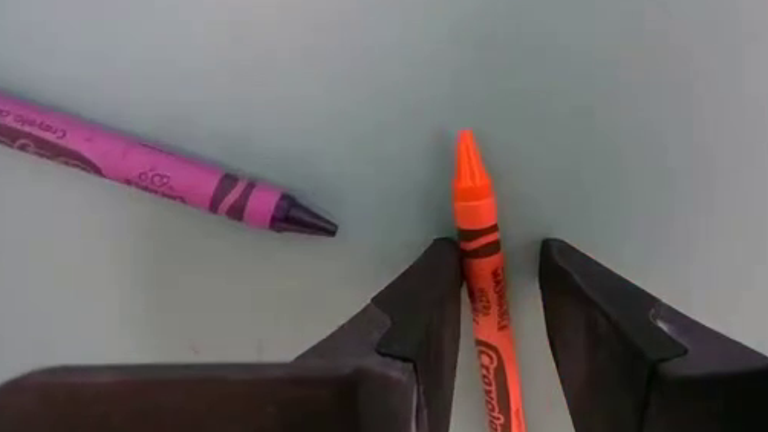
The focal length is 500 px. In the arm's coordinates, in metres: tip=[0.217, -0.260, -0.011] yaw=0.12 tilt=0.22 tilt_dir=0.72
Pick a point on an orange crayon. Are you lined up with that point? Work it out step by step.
Orange crayon: at (479, 258)
Spot straight below the gripper: (499, 264)
Gap right in the picture ≈ -0.005 m
Gap up in the picture ≈ 0.005 m
Picture right, in the arm's axes = (cos(yaw), sin(yaw)) = (cos(0.12), sin(0.12)) = (0.993, 0.120)
Picture up, in the arm's axes = (-sin(yaw), cos(yaw)) = (-0.120, 0.993)
Move = gap right · picture right + gap up · picture up = -0.005 · (0.993, 0.120) + 0.005 · (-0.120, 0.993) = (-0.006, 0.004) m
Goal = tip + move = (0.217, -0.260) + (-0.006, 0.004) = (0.211, -0.256) m
Length of the move = √((-0.006)² + 0.004²) = 0.007 m
Lined up (within 0.02 m)? 0.007 < 0.02, so yes
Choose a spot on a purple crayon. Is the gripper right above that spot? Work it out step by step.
Purple crayon: at (129, 163)
Spot straight below the gripper: (499, 264)
Gap right in the picture ≈ -0.072 m
Gap up in the picture ≈ 0.025 m
Picture right, in the arm's axes = (cos(yaw), sin(yaw)) = (cos(0.12), sin(0.12)) = (0.993, 0.120)
Picture up, in the arm's axes = (-sin(yaw), cos(yaw)) = (-0.120, 0.993)
Move = gap right · picture right + gap up · picture up = -0.072 · (0.993, 0.120) + 0.025 · (-0.120, 0.993) = (-0.074, 0.016) m
Goal = tip + move = (0.217, -0.260) + (-0.074, 0.016) = (0.143, -0.244) m
Length of the move = √((-0.074)² + 0.016²) = 0.076 m
Lined up (within 0.02 m)? 0.076 ≥ 0.02, so no
